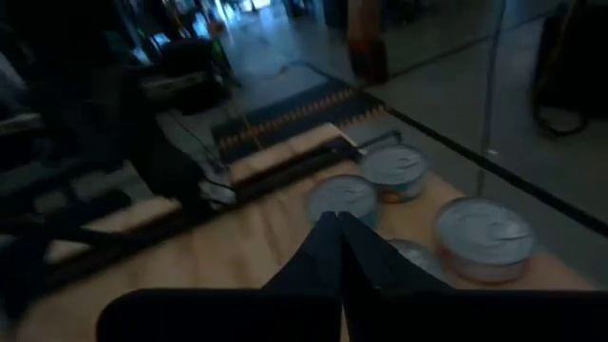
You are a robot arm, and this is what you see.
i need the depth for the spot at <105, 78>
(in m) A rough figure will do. 0.24 m
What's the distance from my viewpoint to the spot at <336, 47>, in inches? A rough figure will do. 159 in
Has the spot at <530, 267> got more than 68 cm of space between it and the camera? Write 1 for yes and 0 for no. 0
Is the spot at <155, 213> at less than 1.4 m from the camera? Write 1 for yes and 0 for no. 1
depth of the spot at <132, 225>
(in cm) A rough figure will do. 70 cm
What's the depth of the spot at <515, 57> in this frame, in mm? 2786 mm
